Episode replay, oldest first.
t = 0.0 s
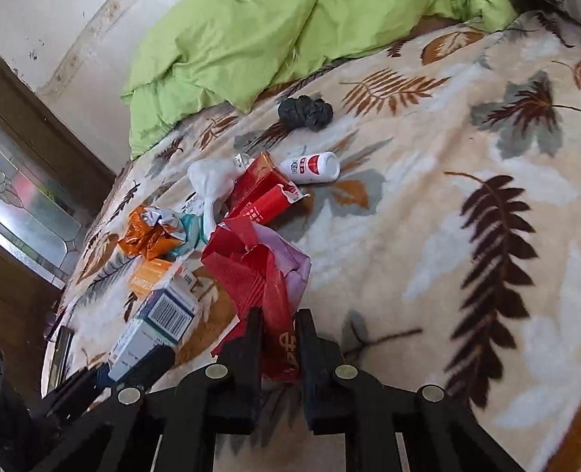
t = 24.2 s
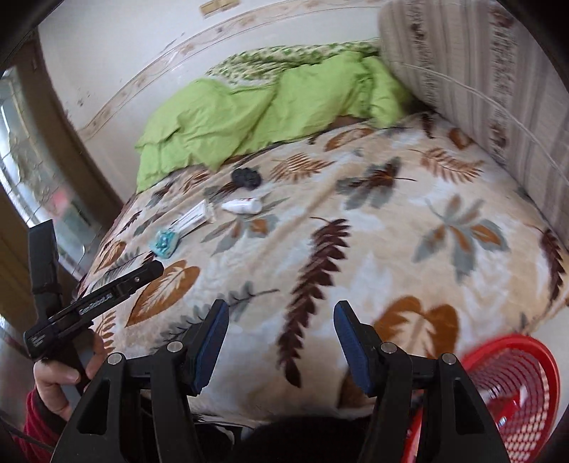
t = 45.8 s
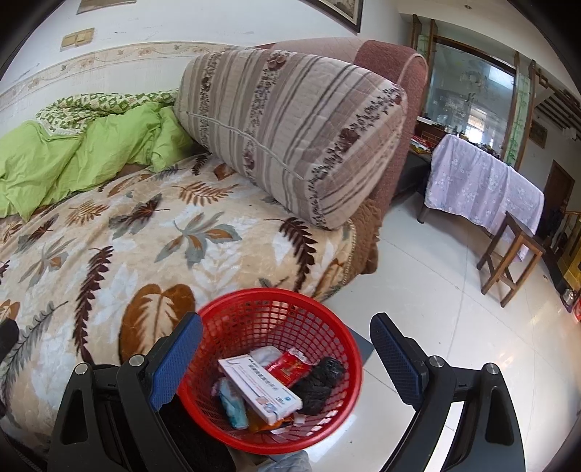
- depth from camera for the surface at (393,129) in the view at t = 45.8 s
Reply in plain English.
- The surface at (393,129) in the view at t = 45.8 s is at a depth of 30.1 centimetres.
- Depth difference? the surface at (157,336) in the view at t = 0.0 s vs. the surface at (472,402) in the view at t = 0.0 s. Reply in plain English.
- Relative to the camera, the surface at (157,336) in the view at t = 0.0 s is deeper than the surface at (472,402) in the view at t = 0.0 s by 6.5 centimetres.
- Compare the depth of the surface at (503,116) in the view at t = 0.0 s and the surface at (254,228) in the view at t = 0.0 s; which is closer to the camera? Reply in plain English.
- Depth-wise, of the surface at (503,116) in the view at t = 0.0 s and the surface at (254,228) in the view at t = 0.0 s, the nearer is the surface at (254,228) in the view at t = 0.0 s.
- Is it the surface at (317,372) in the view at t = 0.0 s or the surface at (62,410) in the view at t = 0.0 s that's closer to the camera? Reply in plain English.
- Of the surface at (317,372) in the view at t = 0.0 s and the surface at (62,410) in the view at t = 0.0 s, the lower depth value goes to the surface at (317,372) in the view at t = 0.0 s.
